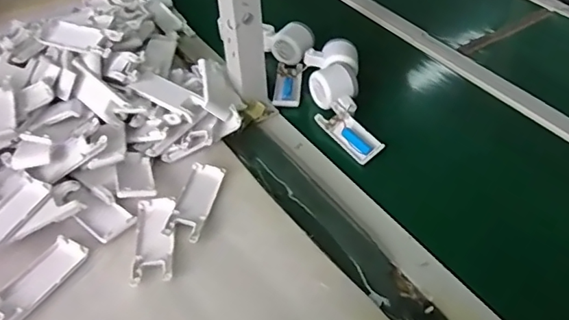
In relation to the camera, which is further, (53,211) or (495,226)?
(495,226)

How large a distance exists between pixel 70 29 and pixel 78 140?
0.568 ft

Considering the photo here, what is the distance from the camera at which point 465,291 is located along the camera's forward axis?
0.493m

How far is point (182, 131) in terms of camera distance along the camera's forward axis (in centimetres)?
62.5

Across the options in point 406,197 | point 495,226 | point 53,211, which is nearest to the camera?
point 53,211

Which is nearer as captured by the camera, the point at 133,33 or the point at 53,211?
the point at 53,211

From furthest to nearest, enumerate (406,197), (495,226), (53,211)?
(406,197)
(495,226)
(53,211)

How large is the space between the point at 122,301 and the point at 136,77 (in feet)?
0.902

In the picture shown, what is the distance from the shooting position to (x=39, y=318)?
50.5 centimetres

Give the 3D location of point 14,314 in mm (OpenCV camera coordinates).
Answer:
(-234, 133, 499)

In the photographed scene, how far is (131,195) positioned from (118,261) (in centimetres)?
7.1

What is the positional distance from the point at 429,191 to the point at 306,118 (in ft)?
0.669

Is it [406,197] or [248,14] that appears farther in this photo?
[406,197]

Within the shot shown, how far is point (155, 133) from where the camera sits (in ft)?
1.979

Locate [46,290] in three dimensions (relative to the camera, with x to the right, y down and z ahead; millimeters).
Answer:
(-219, 120, 524)

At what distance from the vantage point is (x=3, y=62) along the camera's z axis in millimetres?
688

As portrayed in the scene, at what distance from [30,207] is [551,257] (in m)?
0.572

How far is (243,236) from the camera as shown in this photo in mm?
554

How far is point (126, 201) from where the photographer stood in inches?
22.62

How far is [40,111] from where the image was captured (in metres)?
0.622

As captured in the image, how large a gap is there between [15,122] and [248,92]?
26.7 cm

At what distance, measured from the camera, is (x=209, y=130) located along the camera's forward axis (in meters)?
0.627

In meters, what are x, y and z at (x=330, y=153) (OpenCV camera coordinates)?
(0.067, -0.011, 0.695)
